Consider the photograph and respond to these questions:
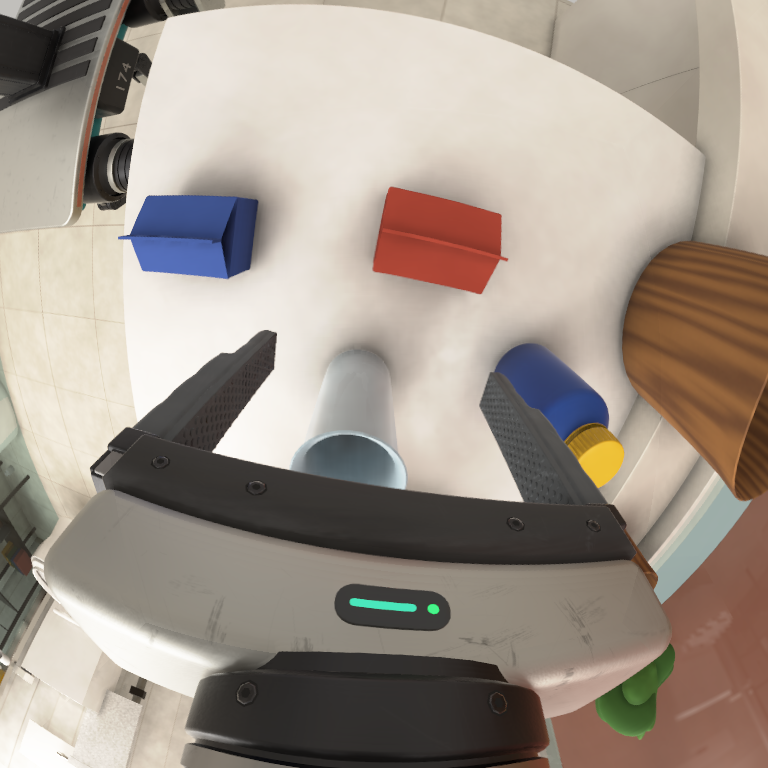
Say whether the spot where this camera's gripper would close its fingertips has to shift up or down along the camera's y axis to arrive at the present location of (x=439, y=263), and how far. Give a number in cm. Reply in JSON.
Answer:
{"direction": "up", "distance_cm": 7.0}

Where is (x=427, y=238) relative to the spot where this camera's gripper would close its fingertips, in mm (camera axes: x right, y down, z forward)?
(26, -75, -17)

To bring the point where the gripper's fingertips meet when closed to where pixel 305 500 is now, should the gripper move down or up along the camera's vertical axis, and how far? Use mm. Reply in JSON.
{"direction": "down", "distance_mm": 33}

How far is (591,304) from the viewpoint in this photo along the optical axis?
288 millimetres

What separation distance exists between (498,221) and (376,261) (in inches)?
3.45

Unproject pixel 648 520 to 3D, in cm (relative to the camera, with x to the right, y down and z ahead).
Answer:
(36.5, 18.8, 36.6)

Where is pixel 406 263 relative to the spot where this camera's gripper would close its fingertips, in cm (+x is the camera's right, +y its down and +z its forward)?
(1.6, -7.0, 1.4)

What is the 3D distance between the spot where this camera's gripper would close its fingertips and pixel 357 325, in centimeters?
9.9

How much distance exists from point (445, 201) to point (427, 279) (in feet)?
0.18

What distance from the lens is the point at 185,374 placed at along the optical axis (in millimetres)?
311

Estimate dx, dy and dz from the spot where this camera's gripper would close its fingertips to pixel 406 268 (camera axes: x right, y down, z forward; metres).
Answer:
(0.016, -0.068, 0.017)

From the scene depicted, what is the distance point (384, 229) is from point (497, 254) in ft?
0.25

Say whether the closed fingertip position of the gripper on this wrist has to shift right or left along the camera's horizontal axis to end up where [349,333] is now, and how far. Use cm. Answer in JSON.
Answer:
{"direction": "left", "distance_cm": 2.8}

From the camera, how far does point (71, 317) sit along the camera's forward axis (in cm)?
112.1

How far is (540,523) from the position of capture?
0.07m

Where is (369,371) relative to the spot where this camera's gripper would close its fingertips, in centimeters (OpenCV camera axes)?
(-1.0, -0.1, 5.6)

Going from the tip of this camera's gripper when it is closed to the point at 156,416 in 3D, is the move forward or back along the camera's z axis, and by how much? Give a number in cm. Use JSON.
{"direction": "back", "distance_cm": 10.9}

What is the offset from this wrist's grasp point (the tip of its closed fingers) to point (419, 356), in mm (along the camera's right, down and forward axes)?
(33, -16, 101)

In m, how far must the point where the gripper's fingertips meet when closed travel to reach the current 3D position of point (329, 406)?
0.04

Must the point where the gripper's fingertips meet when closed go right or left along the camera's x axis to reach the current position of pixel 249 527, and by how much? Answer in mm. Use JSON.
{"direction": "left", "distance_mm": 24}
